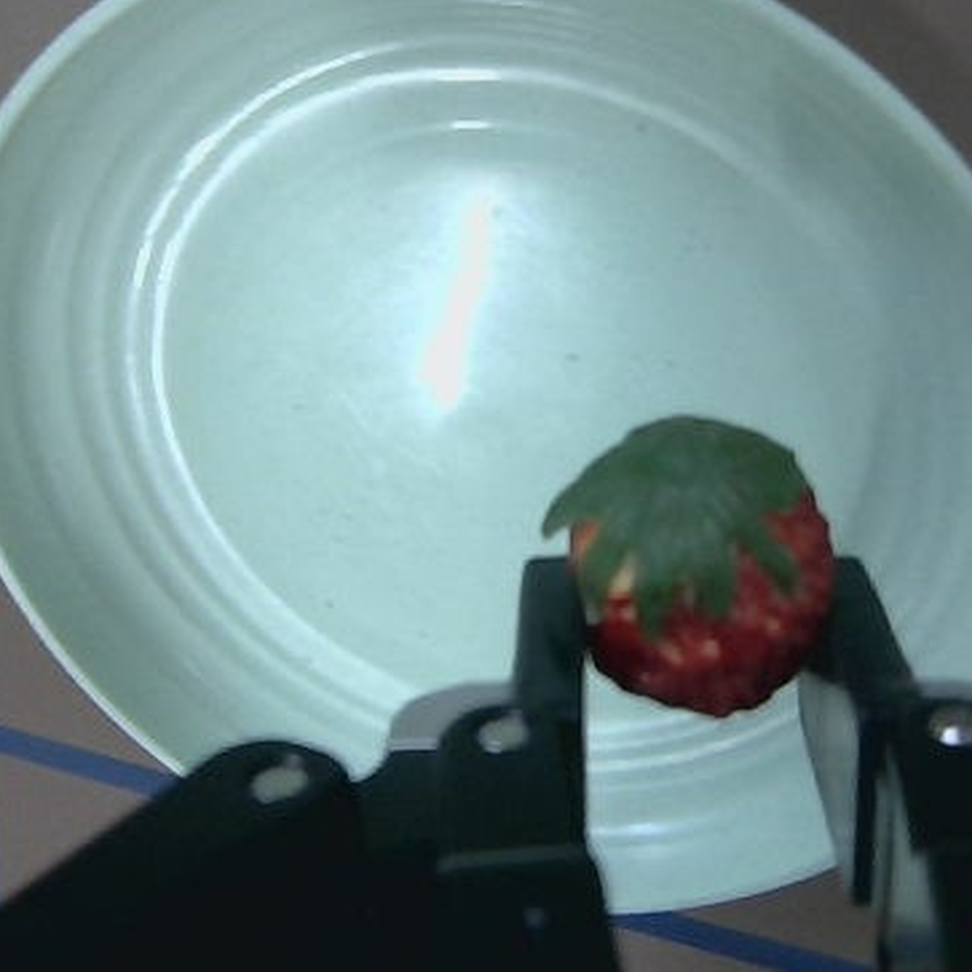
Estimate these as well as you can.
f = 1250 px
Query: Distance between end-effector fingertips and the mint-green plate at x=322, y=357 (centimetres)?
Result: I estimate 9.9 cm.
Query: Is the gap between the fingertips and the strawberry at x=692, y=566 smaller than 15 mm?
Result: no
